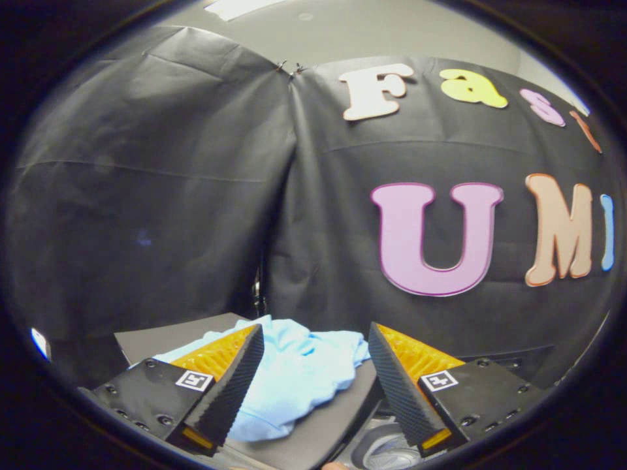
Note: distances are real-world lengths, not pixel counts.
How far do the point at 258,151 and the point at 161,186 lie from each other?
26.7 centimetres

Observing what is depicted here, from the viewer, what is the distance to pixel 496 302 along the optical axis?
13.11 inches

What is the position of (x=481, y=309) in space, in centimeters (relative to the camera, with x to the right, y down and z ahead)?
(38.9, 19.6, 35.3)

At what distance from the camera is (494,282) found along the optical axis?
0.342m

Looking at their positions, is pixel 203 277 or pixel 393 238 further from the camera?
pixel 393 238

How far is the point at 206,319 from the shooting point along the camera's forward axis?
16.20 inches

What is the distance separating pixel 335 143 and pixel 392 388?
627mm

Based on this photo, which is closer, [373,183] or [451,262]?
[451,262]

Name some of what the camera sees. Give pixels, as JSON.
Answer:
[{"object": "clothes", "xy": [292, 372]}]

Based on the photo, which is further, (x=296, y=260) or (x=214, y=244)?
(x=296, y=260)

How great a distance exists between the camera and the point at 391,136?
478 mm

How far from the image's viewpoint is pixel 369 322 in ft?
1.665

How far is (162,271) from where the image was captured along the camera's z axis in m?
0.348

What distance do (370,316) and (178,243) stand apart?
49.9 cm

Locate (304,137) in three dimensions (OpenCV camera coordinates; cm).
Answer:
(-3.2, -33.7, 58.3)

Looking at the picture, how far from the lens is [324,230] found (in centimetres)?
57.2

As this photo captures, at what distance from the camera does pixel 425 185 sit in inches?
17.07

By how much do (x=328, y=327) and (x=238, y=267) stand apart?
317mm
